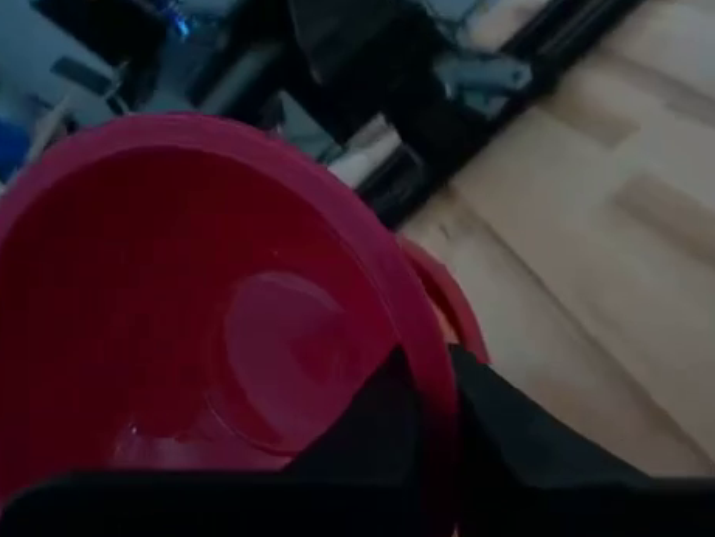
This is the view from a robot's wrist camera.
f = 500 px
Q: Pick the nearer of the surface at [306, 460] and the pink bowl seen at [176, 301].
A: the surface at [306, 460]
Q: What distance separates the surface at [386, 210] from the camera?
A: 44.9 cm
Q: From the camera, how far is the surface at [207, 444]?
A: 14.7 cm
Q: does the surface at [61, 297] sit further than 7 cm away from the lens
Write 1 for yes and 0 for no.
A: 1
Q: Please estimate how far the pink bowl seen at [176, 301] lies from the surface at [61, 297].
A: 2.8 cm
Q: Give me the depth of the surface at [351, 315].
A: 13.3 cm
